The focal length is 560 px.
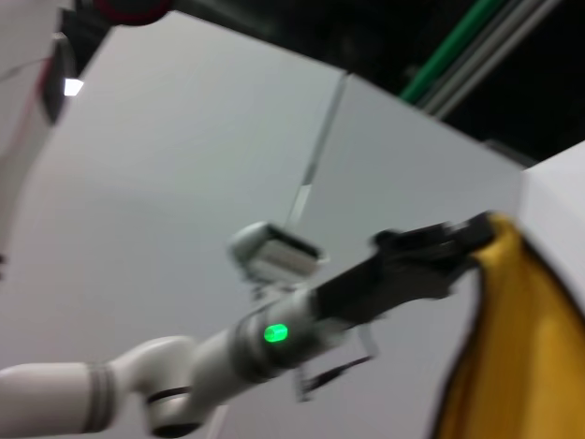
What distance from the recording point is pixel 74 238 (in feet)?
2.449

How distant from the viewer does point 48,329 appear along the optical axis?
68.8 cm

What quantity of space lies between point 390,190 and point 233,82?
1.022 feet

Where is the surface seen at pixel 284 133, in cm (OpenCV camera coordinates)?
(-1.4, -13.9, 91.3)

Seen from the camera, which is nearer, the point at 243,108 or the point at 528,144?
the point at 243,108

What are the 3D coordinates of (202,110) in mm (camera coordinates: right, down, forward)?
(-139, -169, 884)

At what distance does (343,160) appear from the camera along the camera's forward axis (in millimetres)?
918

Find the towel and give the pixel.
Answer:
(509, 358)

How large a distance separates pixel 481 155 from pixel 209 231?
53.9 centimetres

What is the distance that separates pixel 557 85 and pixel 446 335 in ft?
5.875

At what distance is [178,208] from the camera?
0.804 metres

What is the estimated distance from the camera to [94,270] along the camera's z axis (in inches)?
28.94

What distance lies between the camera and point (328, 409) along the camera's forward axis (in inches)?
30.12

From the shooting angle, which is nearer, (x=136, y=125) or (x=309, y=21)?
(x=136, y=125)

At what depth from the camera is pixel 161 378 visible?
45.7 centimetres

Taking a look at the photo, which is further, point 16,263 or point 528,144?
point 528,144

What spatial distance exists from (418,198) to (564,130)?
5.754 feet

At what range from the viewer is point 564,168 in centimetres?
100.9
